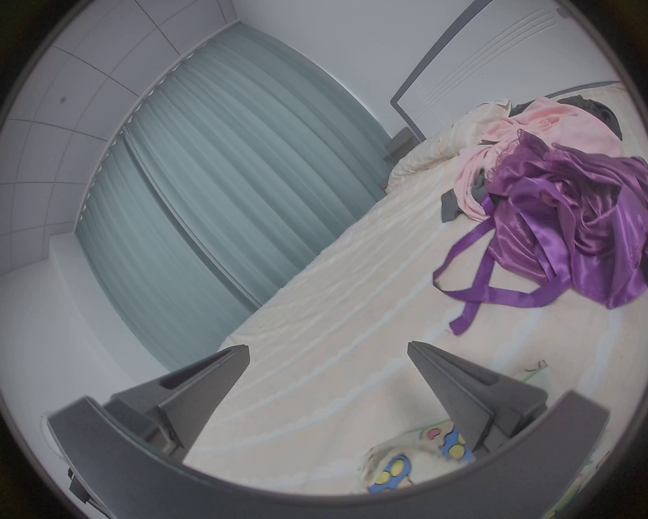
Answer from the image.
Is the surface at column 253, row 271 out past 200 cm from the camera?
Nope.
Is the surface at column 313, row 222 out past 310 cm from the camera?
Nope.
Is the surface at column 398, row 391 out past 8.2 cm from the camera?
Yep.
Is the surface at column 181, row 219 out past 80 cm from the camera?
Yep.
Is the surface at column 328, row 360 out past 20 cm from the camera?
Yep.
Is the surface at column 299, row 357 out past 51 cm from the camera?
Nope.
